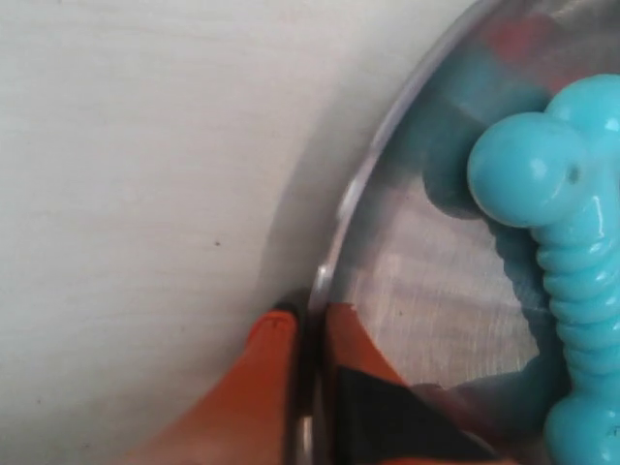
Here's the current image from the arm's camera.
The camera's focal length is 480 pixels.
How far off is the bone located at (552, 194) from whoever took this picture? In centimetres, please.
around 12.0 centimeters
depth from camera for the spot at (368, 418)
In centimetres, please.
around 7.0 centimeters
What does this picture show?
A gripper with orange-red fingers holds the rim of a shiny metal dish or bowl on a pale surface, with a turquoise toy bone inside it.
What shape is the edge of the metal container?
Curved, like part of a circle.
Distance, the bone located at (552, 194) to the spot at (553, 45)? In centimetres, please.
around 4.7 centimeters
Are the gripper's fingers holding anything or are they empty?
They are closed around the rim of the metal container.
